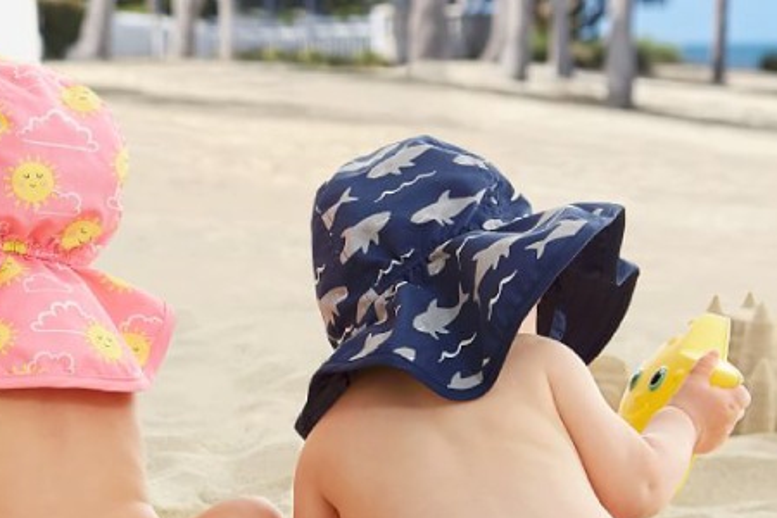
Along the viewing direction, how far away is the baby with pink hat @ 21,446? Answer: Close to 168.1 cm.
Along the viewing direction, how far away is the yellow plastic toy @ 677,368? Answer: Close to 181.2 cm.
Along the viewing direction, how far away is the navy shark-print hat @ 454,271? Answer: Close to 167.5 cm.
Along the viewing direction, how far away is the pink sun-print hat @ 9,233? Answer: Close to 172.5 cm.
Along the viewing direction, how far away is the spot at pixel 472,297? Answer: Close to 165.4 cm.
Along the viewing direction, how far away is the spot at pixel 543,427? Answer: Close to 166.0 cm.
